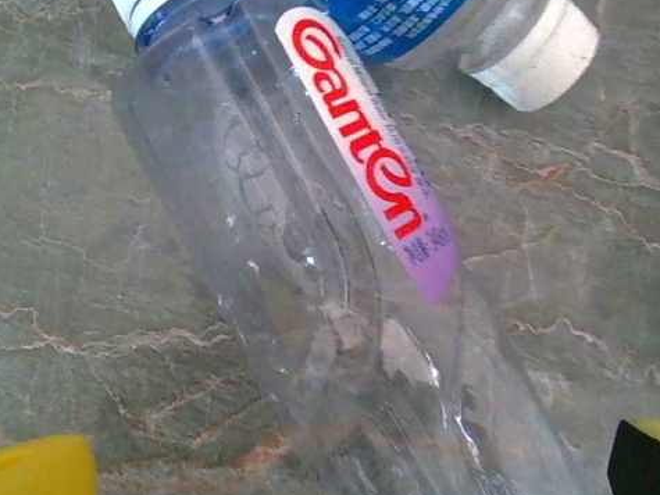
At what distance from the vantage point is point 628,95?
175 millimetres

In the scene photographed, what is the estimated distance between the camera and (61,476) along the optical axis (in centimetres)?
8.7

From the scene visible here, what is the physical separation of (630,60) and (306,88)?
0.128 meters

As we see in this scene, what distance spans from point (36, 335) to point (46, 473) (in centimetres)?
7.1

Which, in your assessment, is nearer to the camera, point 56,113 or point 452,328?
point 452,328

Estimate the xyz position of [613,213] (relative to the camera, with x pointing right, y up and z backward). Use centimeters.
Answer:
(9.0, 1.1, -17.1)

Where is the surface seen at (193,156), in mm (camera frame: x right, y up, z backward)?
(-27, 18, -108)

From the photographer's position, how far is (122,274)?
14.9cm

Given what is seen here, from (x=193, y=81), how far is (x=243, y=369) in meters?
0.079

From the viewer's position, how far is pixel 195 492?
0.148 m

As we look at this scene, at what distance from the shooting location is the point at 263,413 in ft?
0.497

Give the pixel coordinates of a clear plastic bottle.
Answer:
[321, 259]

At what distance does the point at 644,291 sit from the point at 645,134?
5.1cm

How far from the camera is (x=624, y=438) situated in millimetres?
86

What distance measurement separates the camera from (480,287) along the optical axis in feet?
0.535

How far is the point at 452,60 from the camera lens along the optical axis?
166 mm

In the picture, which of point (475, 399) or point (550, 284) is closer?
point (475, 399)

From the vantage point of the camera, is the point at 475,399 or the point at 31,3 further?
the point at 31,3
